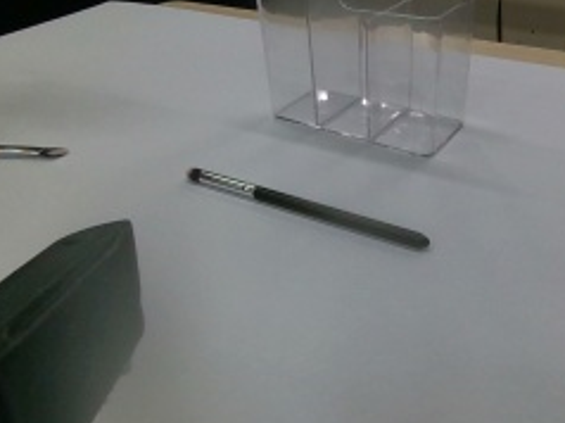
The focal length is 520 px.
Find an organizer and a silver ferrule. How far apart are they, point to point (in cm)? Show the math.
Organizer: pixel (369, 20), depth ≈ 28.7 cm
Silver ferrule: pixel (210, 179), depth ≈ 30.5 cm
Gap across the image ≈ 12.8 cm
Depth gap = 30.5 − 28.7 = 1.8 cm
Straight-line distance = √(gap across the image² + depth gap²) = √(12.8² + 1.8²) = 12.9 cm
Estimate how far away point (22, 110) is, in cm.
41.0
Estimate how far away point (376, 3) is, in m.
0.34
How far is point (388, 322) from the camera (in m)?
0.21
